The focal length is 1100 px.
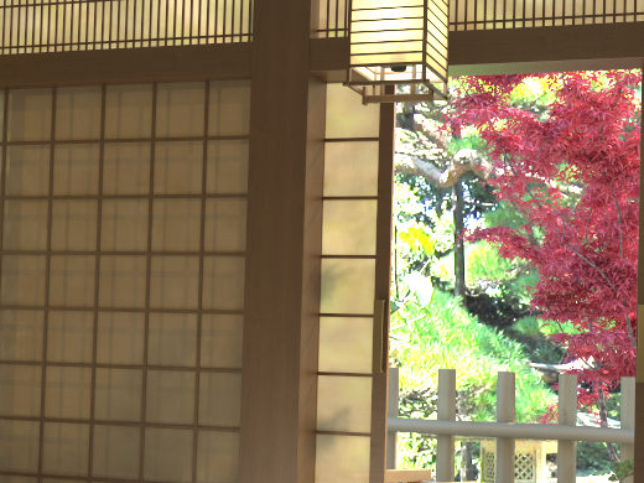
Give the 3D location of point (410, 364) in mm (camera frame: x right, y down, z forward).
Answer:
(851, 1186, 10508)

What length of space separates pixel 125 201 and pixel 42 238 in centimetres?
45

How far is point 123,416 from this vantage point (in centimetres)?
490

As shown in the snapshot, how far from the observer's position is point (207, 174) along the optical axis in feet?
15.9

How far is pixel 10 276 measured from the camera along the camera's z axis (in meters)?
5.18

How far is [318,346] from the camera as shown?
15.4 ft

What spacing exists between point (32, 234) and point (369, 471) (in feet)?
6.20

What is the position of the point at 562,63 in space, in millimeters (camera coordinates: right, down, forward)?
(941, -696, 4260)

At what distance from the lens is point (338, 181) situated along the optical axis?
4.73 metres

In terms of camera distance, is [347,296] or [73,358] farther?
[73,358]

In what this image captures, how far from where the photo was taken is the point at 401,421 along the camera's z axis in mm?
7100

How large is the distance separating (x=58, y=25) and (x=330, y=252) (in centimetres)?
166

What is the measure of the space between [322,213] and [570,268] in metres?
3.12

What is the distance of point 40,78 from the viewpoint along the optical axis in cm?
510

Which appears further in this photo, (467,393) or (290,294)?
(467,393)

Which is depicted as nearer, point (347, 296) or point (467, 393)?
point (347, 296)

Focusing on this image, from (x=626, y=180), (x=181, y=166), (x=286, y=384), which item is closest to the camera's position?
(x=286, y=384)

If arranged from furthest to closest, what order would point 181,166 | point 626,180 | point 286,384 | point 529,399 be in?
point 529,399
point 626,180
point 181,166
point 286,384

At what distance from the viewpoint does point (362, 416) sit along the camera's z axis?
4.60m

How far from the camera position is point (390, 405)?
7.25m

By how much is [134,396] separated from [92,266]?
61 centimetres

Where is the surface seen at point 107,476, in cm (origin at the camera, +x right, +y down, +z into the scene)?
(-94, 103, 491)

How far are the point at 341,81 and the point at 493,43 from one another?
0.74m
